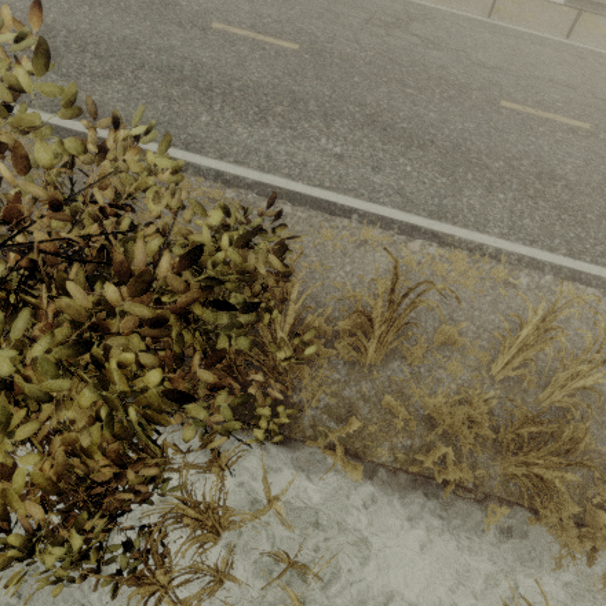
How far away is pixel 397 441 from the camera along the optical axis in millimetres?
5046

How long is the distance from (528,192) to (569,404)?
3987 mm

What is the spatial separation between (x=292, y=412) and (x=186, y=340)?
191 centimetres

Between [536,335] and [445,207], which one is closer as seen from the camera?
[536,335]

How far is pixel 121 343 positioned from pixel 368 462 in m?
3.59

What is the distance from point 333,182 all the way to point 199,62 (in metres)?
3.69

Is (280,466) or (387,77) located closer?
(280,466)

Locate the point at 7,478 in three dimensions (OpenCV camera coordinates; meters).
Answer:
(-1.94, 1.18, 3.01)

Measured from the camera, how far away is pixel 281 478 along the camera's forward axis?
505cm

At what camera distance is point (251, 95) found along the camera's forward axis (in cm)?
830

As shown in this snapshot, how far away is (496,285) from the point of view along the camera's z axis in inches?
252

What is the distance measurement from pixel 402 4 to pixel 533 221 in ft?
22.9

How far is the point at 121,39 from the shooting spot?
354 inches

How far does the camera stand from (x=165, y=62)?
8671 mm

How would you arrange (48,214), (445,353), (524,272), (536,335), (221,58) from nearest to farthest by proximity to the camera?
(48,214), (536,335), (445,353), (524,272), (221,58)

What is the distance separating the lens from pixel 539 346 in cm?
452

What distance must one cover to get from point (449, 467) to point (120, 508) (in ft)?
11.1

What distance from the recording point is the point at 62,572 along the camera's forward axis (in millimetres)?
3306

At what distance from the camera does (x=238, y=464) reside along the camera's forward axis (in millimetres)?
5121

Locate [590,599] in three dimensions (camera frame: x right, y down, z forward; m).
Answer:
(3.21, 3.33, 4.33)

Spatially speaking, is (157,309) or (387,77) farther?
(387,77)

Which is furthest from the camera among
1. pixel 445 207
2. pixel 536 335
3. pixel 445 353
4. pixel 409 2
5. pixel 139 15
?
pixel 409 2

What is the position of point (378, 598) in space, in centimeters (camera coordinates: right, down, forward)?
(80, 317, 435)
